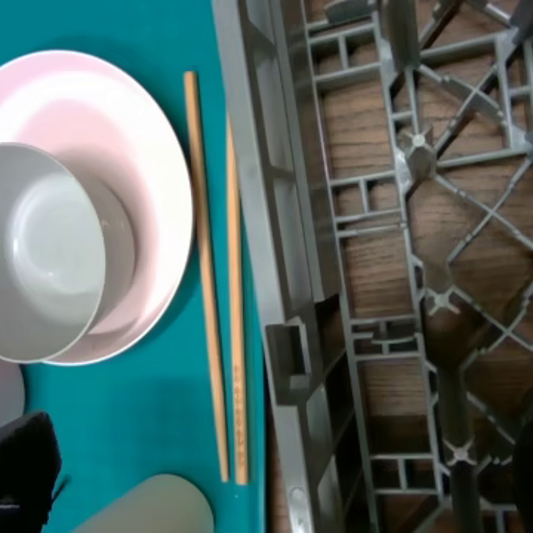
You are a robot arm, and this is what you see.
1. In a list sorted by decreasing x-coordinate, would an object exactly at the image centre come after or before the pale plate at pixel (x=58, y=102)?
before
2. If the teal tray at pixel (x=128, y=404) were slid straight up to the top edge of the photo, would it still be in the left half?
yes
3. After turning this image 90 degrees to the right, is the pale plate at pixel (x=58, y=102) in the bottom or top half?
top
